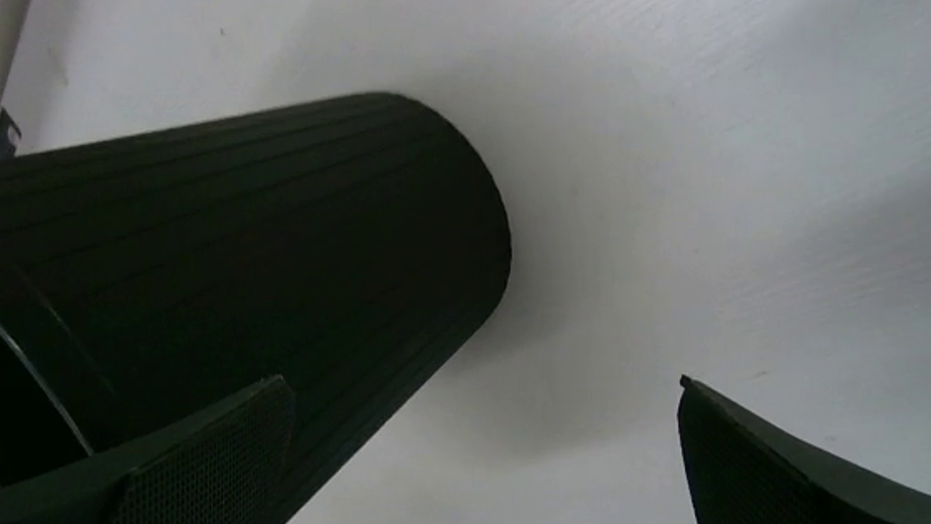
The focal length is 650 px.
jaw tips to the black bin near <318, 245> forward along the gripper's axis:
124 millimeters
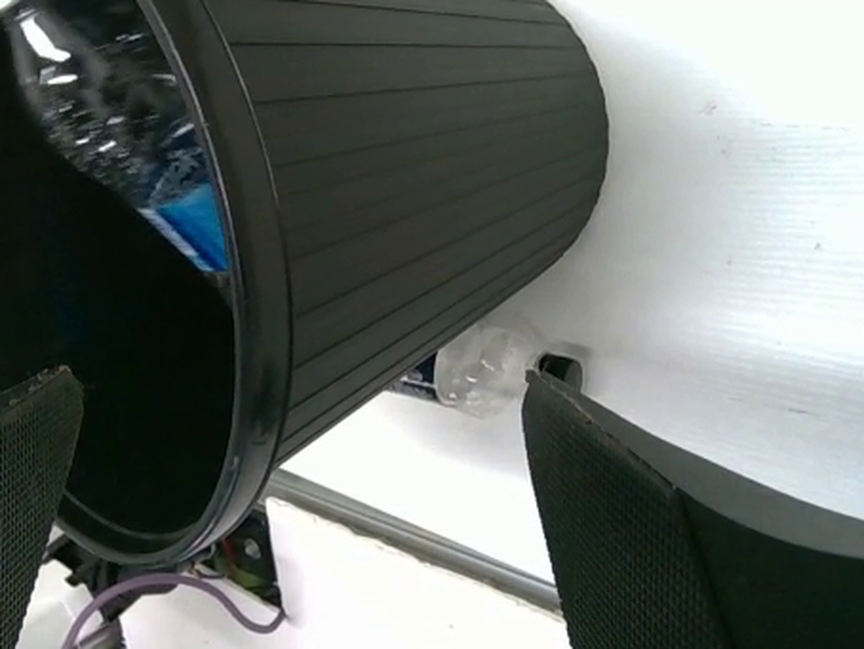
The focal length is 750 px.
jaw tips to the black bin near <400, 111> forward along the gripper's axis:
119 millimeters
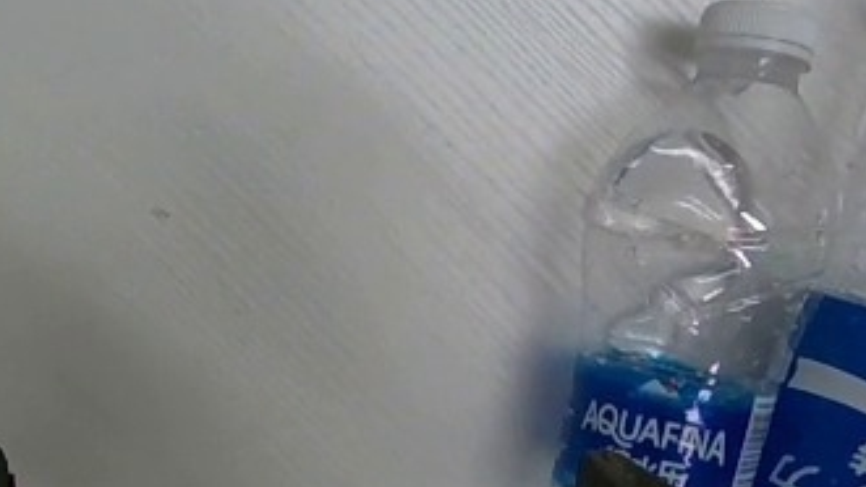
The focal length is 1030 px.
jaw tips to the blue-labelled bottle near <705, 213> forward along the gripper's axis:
155 millimeters
